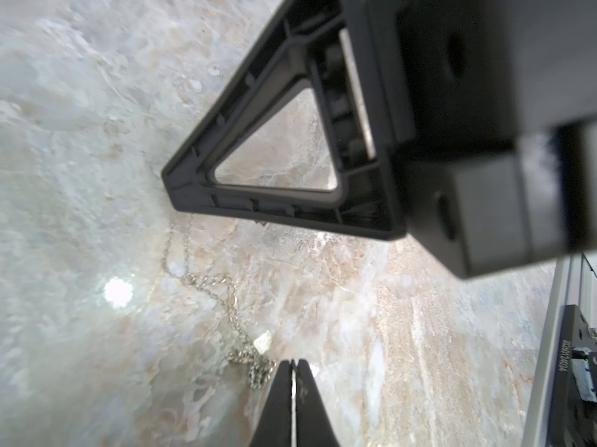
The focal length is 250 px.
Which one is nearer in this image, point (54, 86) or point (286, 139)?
point (54, 86)

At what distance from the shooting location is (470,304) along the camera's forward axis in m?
0.20

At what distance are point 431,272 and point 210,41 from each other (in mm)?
204

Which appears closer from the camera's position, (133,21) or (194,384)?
(194,384)

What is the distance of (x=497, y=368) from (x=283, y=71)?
0.25 meters

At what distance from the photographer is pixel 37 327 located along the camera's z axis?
0.239ft

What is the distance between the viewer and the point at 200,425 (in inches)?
3.38

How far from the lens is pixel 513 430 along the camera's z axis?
0.595ft

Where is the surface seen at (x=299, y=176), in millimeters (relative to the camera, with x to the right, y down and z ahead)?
(0, -25, 147)

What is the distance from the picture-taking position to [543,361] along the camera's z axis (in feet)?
0.79

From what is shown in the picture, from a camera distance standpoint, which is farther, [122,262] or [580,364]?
[580,364]

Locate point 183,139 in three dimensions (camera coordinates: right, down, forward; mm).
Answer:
(-54, -37, 116)

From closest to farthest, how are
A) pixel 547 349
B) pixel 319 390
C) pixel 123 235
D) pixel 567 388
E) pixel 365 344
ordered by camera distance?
1. pixel 123 235
2. pixel 319 390
3. pixel 365 344
4. pixel 567 388
5. pixel 547 349

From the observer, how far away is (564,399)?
0.22m

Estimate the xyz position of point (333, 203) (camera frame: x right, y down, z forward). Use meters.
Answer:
(0.010, -0.005, 0.074)

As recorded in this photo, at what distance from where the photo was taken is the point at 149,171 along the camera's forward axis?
0.341 feet

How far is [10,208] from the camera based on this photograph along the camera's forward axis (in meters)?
0.08

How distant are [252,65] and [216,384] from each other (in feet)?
0.34

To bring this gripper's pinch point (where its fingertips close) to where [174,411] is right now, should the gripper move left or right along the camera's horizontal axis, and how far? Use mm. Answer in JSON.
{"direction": "left", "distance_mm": 41}

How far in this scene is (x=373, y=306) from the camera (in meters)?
0.15

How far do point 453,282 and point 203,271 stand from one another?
190mm

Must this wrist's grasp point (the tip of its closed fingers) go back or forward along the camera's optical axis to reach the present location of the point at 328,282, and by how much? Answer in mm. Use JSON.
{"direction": "forward", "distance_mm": 40}

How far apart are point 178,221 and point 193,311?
35 mm

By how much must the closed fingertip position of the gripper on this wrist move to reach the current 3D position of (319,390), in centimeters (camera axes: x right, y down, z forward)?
(1.1, 1.9, 1.8)

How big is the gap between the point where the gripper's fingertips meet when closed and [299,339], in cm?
2.1

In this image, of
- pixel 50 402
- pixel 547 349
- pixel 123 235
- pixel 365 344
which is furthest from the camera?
pixel 547 349

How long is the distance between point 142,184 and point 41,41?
6.5 centimetres
